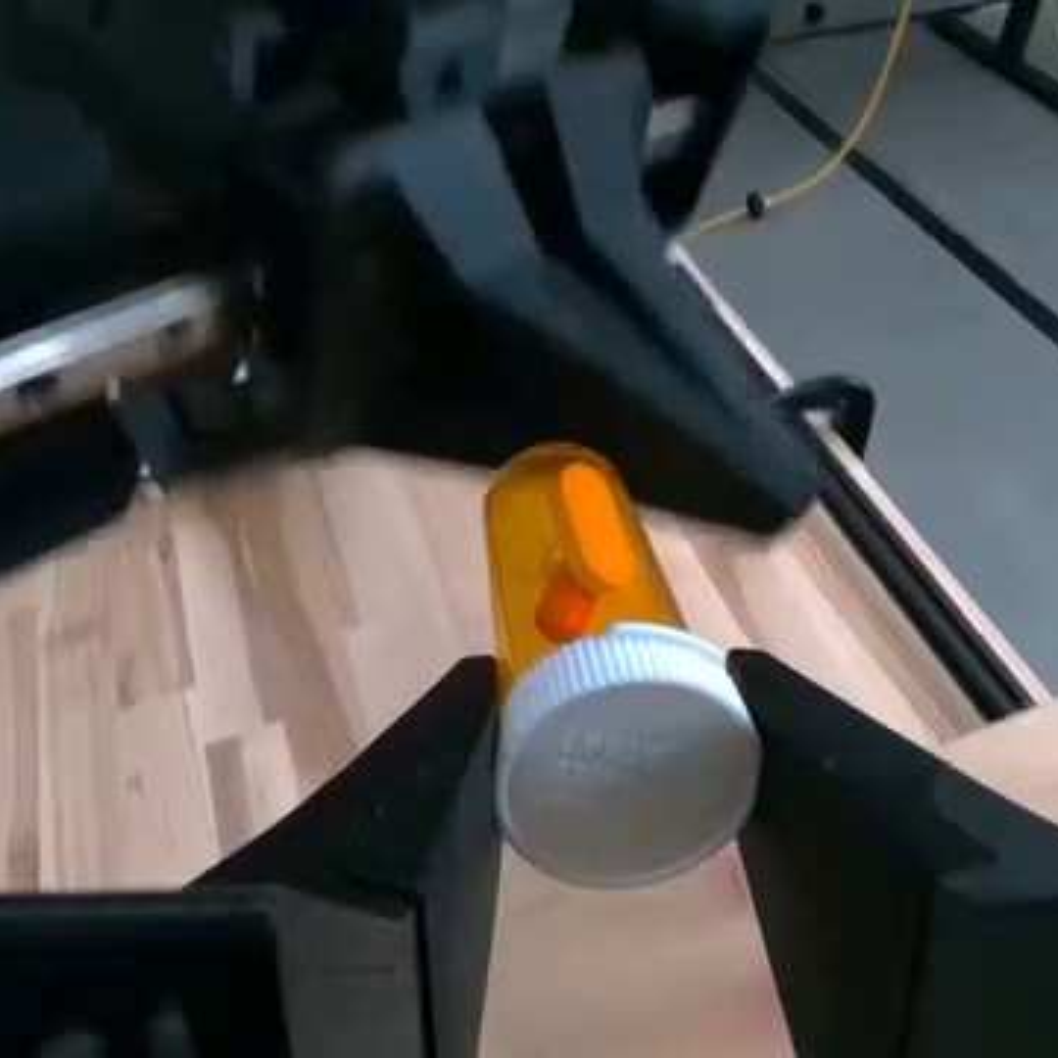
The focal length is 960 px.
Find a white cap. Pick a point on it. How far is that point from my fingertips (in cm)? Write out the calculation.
Where the fingertips would meet: pixel (622, 691), depth ≈ 10.9 cm
White cap: pixel (624, 730), depth ≈ 8.8 cm
Ahead = object depth − fingertip depth = 8.8 − 10.9 = -2.1 cm
Right of the fingertips ≈ -0.2 cm
Down from the fingertips ≈ 0.0 cm
Straight-line distance = √(ahead² + right² + down²) = √((-2.1)² + (-0.2)² + 0.0²) = 2.1 cm
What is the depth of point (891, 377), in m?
2.012
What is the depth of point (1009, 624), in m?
1.591
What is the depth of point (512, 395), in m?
0.147
